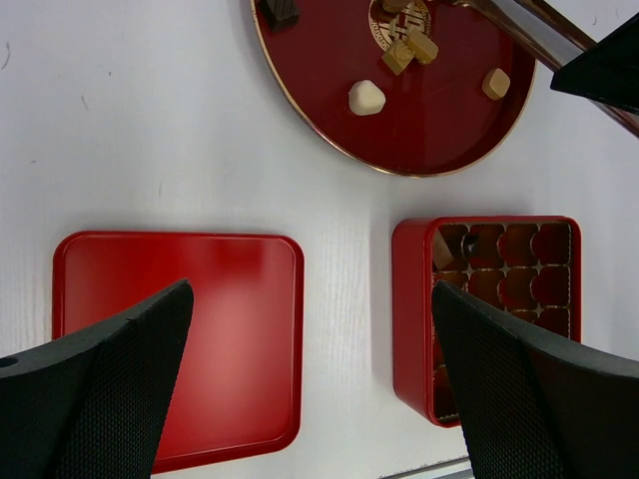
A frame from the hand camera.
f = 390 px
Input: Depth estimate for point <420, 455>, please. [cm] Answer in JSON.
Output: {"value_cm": 39.6}
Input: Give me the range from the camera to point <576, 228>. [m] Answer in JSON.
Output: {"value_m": 0.386}
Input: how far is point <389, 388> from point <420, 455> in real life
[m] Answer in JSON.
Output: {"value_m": 0.084}
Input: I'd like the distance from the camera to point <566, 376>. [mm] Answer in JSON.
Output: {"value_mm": 71}
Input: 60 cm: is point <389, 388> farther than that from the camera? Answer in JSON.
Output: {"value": false}
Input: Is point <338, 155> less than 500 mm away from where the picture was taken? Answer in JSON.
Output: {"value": true}
